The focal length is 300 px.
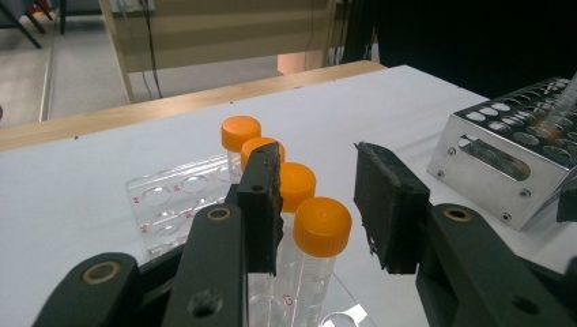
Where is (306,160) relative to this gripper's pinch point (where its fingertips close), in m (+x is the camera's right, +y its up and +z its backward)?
(0.012, 0.006, -0.228)

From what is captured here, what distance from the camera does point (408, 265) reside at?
0.080 meters

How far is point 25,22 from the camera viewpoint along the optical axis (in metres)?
2.958

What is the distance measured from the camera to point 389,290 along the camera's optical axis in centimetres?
21.7

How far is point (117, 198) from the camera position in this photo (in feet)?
0.902

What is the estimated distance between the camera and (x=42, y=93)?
1922 mm

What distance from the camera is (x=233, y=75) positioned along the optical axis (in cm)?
228.5

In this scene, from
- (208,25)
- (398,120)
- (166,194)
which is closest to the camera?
(166,194)

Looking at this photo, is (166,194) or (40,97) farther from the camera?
(40,97)

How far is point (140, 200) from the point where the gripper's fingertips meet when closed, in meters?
0.120

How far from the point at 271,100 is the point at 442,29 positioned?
1011mm

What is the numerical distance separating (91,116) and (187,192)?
0.340 meters

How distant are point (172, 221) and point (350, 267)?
139 millimetres

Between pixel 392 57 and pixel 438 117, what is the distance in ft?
3.640

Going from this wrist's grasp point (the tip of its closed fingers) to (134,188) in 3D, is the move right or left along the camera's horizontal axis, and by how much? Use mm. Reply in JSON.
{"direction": "left", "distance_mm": 105}

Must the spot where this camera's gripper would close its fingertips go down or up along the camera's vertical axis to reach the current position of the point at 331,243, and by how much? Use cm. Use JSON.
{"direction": "down", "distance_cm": 2.6}

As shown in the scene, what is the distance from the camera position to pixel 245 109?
1.391 feet

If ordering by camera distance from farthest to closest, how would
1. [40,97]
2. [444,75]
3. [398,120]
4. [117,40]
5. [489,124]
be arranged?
1. [40,97]
2. [117,40]
3. [444,75]
4. [398,120]
5. [489,124]

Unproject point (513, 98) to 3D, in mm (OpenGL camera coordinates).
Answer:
(254, 73, -330)

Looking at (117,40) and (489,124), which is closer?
(489,124)

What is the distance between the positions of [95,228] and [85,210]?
0.088 feet

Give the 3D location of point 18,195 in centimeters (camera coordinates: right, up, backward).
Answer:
(-24.8, -2.9, -27.0)

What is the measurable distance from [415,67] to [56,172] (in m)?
1.361

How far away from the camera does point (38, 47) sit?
8.569ft

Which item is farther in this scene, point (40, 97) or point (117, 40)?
point (40, 97)

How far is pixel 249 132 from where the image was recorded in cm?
15.1

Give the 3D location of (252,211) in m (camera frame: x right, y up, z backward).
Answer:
(-0.009, -0.012, -0.076)
